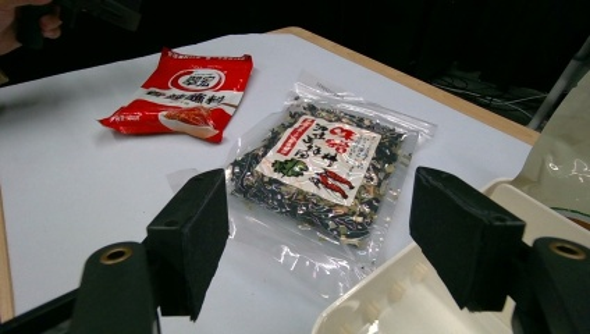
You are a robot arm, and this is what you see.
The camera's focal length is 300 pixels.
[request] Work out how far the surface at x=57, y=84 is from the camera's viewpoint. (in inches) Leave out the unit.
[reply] 17.9
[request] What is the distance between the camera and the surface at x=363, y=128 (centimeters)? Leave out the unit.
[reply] 35.9
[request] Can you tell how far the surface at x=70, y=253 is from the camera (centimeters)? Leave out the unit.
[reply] 25.0
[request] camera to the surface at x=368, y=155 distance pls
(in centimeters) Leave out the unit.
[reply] 32.4
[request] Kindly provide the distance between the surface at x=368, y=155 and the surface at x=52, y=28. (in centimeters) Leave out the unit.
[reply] 41.0
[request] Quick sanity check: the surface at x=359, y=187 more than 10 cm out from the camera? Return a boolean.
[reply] True
